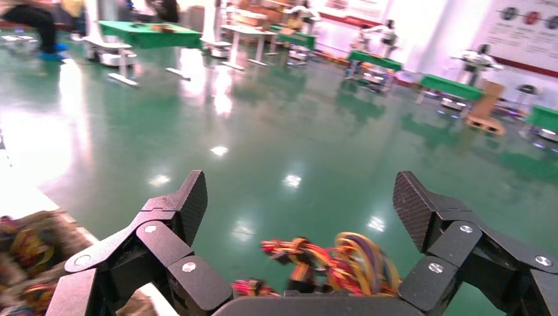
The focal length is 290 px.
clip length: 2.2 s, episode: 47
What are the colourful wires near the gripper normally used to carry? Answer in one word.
Electricity
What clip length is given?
2.2 s
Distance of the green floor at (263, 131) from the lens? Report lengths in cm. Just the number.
274
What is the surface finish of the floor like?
Smooth and glossy, with light reflections
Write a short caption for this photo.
A black two-fingered gripper faces a bundle of colourful wires in a large room with a shiny green floor.
